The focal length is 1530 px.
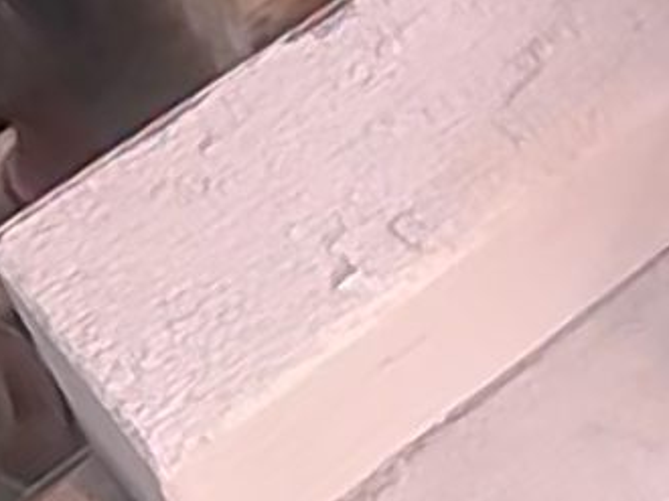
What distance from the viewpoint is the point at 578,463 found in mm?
563

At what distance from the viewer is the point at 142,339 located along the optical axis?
14.84 inches

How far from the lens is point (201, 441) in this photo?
14.53 inches

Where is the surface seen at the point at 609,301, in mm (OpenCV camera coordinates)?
(106, 19, 586)

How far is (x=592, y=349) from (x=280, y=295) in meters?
0.229

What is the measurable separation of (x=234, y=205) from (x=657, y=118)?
11.6cm

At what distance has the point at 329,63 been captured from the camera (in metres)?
0.405

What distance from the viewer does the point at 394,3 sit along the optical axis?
16.18 inches

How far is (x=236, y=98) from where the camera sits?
15.86 inches

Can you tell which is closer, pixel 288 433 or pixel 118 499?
pixel 288 433

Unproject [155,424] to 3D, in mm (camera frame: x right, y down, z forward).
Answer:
(-43, 42, 369)

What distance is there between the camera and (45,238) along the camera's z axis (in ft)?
1.264

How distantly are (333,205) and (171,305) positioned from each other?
0.158 ft

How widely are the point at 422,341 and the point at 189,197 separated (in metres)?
0.086

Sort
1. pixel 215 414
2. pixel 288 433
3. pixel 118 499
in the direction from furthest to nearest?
pixel 118 499, pixel 288 433, pixel 215 414

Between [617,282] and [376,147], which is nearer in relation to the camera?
[376,147]

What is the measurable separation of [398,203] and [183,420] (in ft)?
0.254

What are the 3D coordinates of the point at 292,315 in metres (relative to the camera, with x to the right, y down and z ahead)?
(-0.010, 0.016, 0.379)

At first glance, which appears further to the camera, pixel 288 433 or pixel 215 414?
pixel 288 433

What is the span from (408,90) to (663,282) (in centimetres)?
22.2

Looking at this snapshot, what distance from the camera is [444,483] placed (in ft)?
1.827

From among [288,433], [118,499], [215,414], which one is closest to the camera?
[215,414]

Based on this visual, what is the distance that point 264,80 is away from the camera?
1.327 ft
